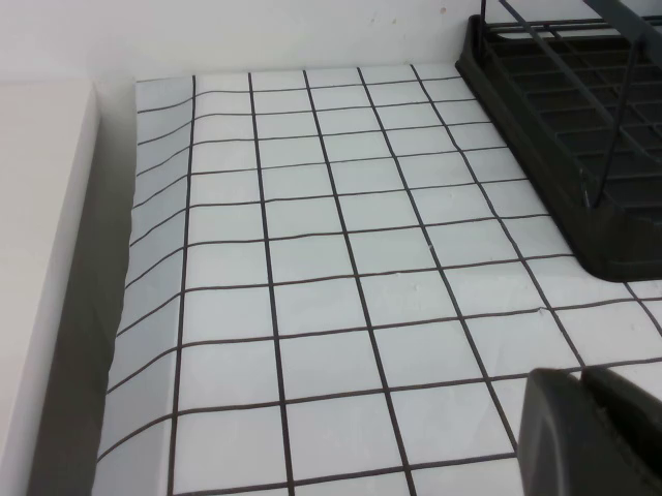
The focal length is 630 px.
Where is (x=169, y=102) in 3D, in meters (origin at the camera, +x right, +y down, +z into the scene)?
(-0.129, -0.120, 0.498)

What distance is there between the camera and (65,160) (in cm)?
43.0

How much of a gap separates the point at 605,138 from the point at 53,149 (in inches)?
15.19

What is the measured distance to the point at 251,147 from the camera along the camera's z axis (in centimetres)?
44.5

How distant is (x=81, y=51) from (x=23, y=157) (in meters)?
0.121

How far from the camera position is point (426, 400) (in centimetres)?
28.1

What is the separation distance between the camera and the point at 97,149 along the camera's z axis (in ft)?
1.817

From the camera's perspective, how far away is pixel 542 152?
40.3 cm

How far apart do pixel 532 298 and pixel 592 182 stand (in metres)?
0.079

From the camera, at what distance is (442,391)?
11.24 inches

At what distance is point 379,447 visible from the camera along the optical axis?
0.863ft

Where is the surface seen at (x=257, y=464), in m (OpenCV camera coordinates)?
(-0.031, 0.086, 0.257)

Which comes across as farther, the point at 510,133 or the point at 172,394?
the point at 510,133

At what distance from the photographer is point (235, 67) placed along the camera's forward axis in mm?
532

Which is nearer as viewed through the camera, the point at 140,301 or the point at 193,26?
the point at 140,301

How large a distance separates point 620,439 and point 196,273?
0.280 meters

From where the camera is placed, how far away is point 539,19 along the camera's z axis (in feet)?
1.805

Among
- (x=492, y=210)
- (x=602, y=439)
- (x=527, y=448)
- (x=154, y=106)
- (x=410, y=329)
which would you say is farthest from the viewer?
(x=154, y=106)

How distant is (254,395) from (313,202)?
15.0 centimetres

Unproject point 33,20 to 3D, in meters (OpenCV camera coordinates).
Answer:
(-0.230, -0.180, 0.486)

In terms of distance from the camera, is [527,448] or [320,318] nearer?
[527,448]

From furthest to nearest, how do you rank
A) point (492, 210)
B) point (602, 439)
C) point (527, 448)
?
1. point (492, 210)
2. point (527, 448)
3. point (602, 439)

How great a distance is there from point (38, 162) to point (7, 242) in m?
0.086
